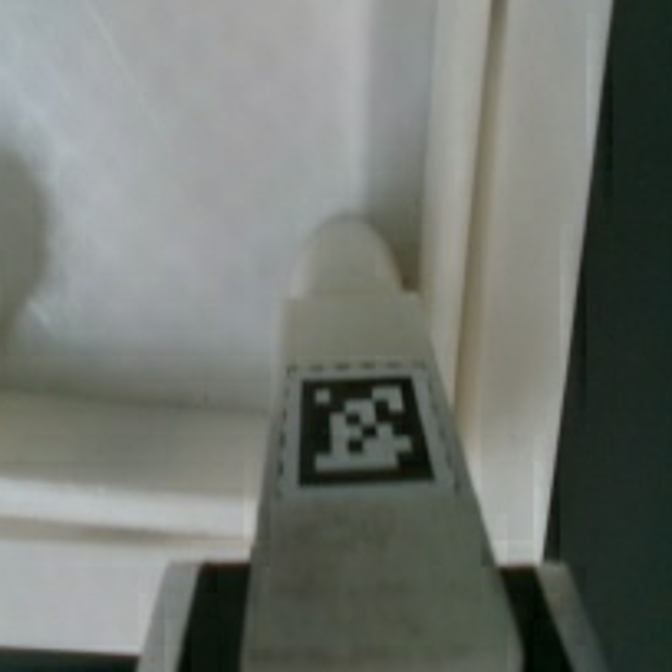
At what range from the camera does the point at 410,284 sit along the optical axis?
145 millimetres

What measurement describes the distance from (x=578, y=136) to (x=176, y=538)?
0.359 feet

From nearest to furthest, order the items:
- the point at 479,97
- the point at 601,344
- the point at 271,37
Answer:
the point at 479,97
the point at 271,37
the point at 601,344

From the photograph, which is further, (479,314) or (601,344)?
(601,344)

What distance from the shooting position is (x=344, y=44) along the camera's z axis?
131mm

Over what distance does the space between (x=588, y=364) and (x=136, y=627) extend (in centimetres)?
13.3

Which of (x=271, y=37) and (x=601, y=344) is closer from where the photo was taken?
(x=271, y=37)

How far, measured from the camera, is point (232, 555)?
13.6 cm

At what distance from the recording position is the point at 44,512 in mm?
135

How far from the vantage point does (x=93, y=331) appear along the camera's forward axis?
0.490 feet

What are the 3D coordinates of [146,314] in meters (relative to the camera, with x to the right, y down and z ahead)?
(-0.054, -0.003, 0.148)

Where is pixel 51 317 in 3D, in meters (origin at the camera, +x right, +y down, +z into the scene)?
(-0.082, -0.003, 0.148)

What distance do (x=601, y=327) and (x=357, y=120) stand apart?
78 mm

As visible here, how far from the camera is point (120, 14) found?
0.130 m

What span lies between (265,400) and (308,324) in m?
0.058

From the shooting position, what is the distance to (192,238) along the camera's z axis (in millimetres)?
143

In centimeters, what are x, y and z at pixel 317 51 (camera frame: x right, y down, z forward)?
(-0.5, -4.1, 13.2)

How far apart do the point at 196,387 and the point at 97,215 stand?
0.125 feet

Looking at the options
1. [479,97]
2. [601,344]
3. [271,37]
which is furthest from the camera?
[601,344]

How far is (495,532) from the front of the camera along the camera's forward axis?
0.133 m

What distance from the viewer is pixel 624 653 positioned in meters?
0.177

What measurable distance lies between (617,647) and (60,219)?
189 millimetres
